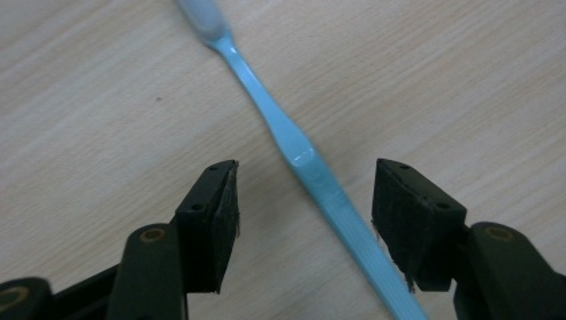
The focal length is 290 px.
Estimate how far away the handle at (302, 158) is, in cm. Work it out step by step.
Real size ≈ 1.2 cm
Endpoints: (291, 166), (314, 151)
Size in pixels = √((314 - 291)² + (166 - 151)²) = 27 px
Depth = focal length · real size / size in pixels = 290 · 1.2 / 27 = 12.9 cm
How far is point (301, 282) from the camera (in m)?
0.132
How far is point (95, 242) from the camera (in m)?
0.120
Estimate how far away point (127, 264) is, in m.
0.055
